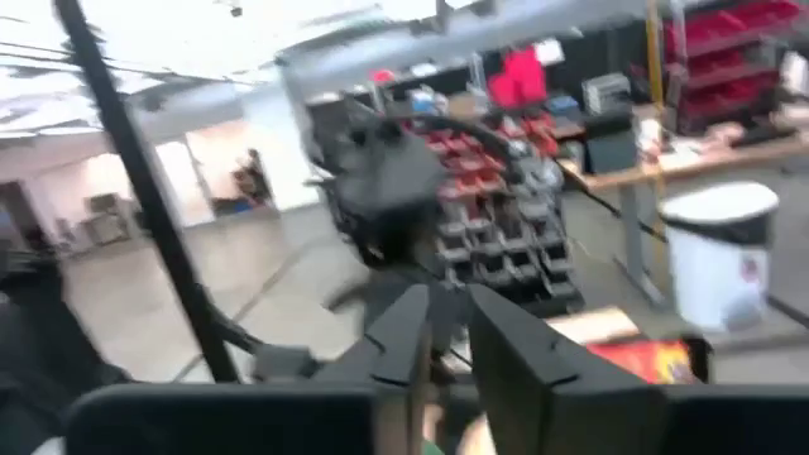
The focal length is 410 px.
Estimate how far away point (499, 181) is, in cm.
225.6
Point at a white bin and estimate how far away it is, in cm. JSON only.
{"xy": [717, 219], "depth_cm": 175.5}
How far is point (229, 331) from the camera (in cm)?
69.8
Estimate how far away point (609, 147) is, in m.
2.090
